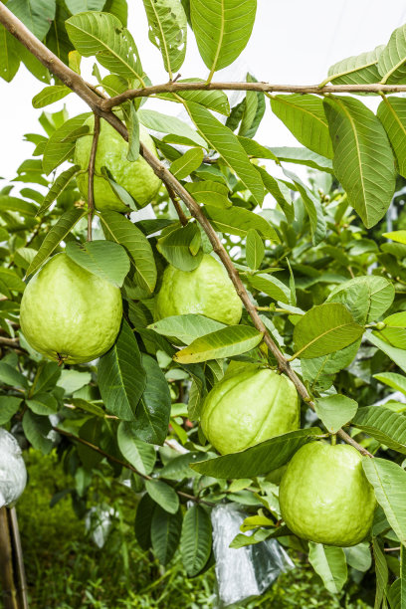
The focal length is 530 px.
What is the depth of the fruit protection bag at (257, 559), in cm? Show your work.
Edge pixels: (230, 504), (230, 606)
Physical size ≈ 25.0 cm
Size in the image = 606 − 504 = 102 px
Distance = focal length × physical size ÷ size in the image = 530 × 25.0 ÷ 102 = 129.9 cm
